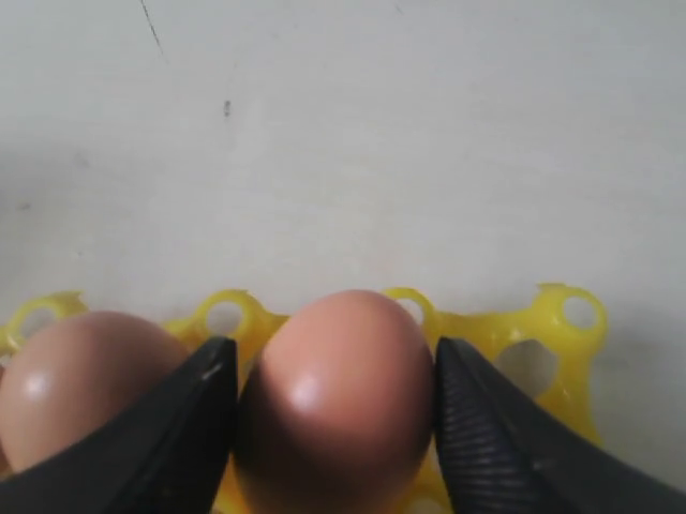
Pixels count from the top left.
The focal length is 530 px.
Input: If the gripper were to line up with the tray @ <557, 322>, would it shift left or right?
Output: right
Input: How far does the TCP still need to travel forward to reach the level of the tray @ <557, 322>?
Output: about 5 centimetres
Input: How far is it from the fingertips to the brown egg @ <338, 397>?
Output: about 2 centimetres
